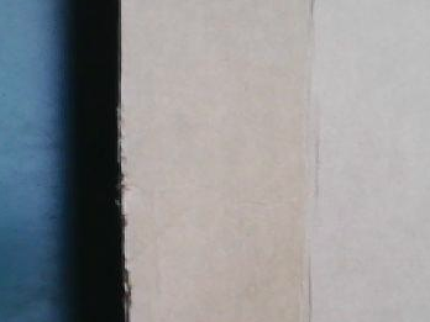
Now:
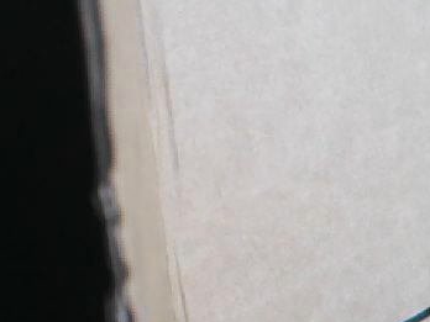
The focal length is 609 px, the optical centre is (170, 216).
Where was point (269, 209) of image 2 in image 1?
[373, 242]
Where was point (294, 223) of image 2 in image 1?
[388, 258]
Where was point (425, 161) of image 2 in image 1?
out of view
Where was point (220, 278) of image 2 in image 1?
[335, 277]
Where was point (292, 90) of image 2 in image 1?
[396, 169]
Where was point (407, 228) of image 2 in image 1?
out of view
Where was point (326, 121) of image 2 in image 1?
[417, 195]
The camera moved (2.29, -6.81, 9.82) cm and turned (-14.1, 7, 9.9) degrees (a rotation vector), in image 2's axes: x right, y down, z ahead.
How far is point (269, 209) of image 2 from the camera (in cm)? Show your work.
Same point in image 1: (373, 242)
Lens distortion: small
With the camera's turn undone = (373, 242) rotated by (14.1, -7, -9.9) degrees = (286, 63)
Parallax in y = 63 - 209 = -146 px
Pixels from centre = 63 - 216 = -153 px
Depth = (focal length * move down - pixels from centre * move ahead) / parallax = (609 * (-6.81) - (-153) * 9.82) / (-146) = (-4147.29 - (-1502.46)) / (-146) = -2644.83 / (-146) = 18.1 cm
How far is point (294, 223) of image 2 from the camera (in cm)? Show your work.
Same point in image 1: (388, 258)
Lens distortion: small
With the camera's turn undone = (388, 258) rotated by (14.1, -7, -9.9) degrees = (302, 77)
Parallax in y = 77 - 223 = -146 px
Pixels from centre = 77 - 216 = -139 px
Depth = (focal length * move down - pixels from centre * move ahead) / parallax = (609 * (-6.81) - (-139) * 9.82) / (-146) = (-4147.29 - (-1364.98)) / (-146) = -2782.31 / (-146) = 19.1 cm
